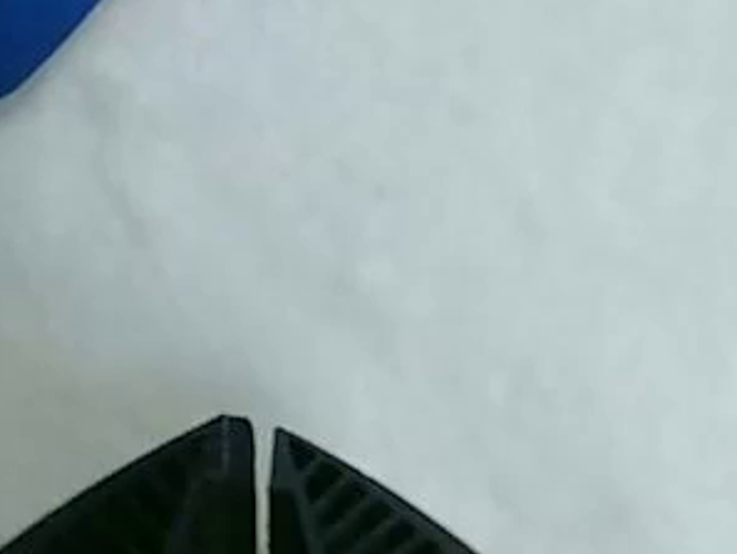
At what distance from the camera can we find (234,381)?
6.52 inches

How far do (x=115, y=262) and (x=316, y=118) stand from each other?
3.8 cm

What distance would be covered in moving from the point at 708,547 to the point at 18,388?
103 millimetres

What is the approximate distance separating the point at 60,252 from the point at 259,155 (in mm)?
34

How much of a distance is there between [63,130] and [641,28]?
89 mm

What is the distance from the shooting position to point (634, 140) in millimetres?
170

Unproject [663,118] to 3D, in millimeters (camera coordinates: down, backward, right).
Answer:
(-24, -171, 44)

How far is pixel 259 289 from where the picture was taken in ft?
0.548

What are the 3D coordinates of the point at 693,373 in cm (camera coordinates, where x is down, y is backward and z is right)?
(1.4, -16.6, 4.7)

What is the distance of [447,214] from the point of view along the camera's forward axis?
16.8 centimetres

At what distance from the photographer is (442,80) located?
170 mm

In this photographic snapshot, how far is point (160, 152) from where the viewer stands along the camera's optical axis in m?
0.170

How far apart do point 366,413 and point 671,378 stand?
0.045m

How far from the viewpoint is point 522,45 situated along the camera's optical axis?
0.562 feet

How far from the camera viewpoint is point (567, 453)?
0.538 ft

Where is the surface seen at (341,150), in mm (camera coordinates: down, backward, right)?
(-19, -170, -4)

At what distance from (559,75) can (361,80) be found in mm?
30

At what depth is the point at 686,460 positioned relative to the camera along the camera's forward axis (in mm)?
164
